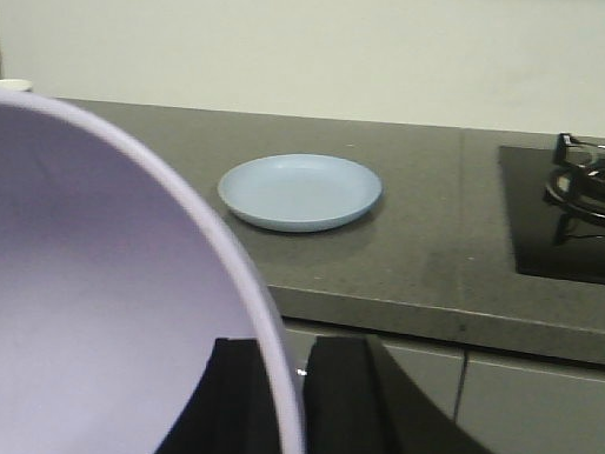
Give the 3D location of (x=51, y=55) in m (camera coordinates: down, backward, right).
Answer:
(-0.374, -1.272, -0.549)

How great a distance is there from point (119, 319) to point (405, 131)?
1.001m

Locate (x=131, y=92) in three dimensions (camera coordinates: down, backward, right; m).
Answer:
(-0.293, -1.265, -0.372)

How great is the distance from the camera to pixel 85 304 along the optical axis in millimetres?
156

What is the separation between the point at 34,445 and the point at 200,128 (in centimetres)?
100.5

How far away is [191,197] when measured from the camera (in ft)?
0.342

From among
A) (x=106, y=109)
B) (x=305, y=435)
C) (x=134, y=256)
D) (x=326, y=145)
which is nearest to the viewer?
(x=305, y=435)

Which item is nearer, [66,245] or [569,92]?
[66,245]

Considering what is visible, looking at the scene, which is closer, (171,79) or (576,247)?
(576,247)

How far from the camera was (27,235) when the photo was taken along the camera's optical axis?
0.150 m

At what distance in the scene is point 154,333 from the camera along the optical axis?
0.153 metres

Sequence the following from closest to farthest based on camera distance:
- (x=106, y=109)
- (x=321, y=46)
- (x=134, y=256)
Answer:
1. (x=134, y=256)
2. (x=321, y=46)
3. (x=106, y=109)

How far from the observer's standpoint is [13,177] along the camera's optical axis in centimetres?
13.6

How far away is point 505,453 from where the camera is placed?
66.7cm

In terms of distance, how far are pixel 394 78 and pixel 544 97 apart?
26.9cm

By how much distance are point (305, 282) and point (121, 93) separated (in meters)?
0.816

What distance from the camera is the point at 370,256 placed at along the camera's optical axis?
70.4 cm

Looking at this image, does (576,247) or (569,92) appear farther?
(569,92)

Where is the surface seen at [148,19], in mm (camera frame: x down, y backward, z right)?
(-422, -1183, -312)

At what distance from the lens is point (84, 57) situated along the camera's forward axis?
4.117 ft

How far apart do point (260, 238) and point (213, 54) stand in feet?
1.920

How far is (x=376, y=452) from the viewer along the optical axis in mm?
83

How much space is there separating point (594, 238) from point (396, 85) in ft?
1.670
